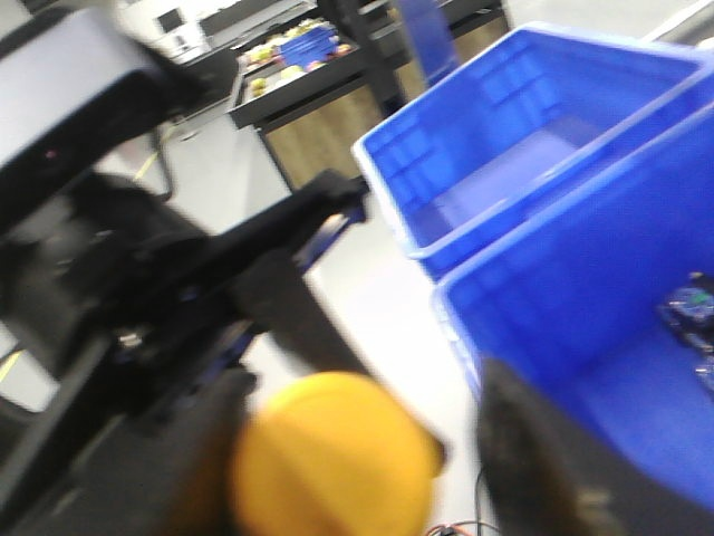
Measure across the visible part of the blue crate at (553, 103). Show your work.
Physical span ≈ 31.8 cm
Edge pixels: (385, 214), (645, 44)
Span in pixels = √((645 - 385)² + (214 - 44)²) = 311 px
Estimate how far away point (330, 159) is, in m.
2.88
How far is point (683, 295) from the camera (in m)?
0.43
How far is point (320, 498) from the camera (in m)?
0.10
